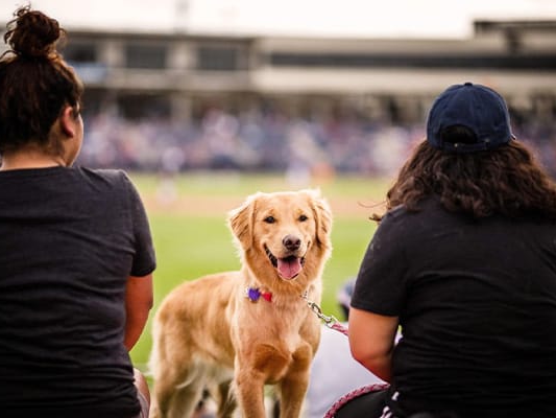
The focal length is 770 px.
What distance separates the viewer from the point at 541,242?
8.10ft

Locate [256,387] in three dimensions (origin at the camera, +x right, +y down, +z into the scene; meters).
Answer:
(-0.11, 0.87, 3.75)

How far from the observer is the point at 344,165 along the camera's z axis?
45607 millimetres

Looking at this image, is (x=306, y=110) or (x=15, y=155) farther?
(x=306, y=110)

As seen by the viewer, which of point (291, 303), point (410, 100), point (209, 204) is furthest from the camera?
point (410, 100)

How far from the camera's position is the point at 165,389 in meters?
4.53

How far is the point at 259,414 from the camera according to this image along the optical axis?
373cm

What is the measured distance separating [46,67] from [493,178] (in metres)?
1.51

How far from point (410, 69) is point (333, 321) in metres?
62.4

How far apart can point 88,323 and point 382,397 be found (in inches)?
43.4

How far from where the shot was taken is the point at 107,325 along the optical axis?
2.49 meters

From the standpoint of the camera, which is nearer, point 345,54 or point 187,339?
point 187,339

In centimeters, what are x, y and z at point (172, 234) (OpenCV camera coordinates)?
(-282, 68, 2051)

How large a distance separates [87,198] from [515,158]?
56.2 inches

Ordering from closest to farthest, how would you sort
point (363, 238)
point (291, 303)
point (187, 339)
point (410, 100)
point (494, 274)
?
1. point (494, 274)
2. point (291, 303)
3. point (187, 339)
4. point (363, 238)
5. point (410, 100)

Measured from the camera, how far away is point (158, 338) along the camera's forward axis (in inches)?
184

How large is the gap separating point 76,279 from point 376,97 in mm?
63163

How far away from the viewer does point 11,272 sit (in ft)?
7.69

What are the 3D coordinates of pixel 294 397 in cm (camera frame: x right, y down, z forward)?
(9, 96, 392)

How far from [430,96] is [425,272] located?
63.1 m

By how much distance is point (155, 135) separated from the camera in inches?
1856

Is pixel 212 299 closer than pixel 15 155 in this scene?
No

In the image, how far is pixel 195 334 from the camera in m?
4.52
